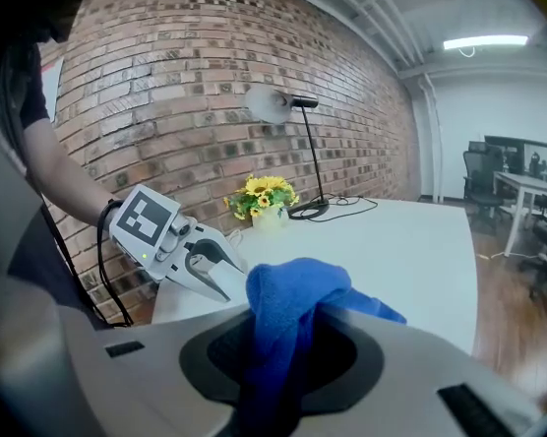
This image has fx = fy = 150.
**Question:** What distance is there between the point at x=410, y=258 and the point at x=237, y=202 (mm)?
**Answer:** That's roughly 502 millimetres.

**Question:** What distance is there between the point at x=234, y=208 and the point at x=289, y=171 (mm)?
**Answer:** That's roughly 284 millimetres.

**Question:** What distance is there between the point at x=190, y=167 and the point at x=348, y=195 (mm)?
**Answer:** That's roughly 861 millimetres.

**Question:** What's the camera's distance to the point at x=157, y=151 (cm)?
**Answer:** Maybe 37.9 centimetres.

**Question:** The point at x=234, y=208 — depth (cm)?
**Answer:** It's roughly 53.1 centimetres from the lens.

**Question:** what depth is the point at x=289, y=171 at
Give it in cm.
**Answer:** The camera is 62.9 centimetres from the point at x=289, y=171.

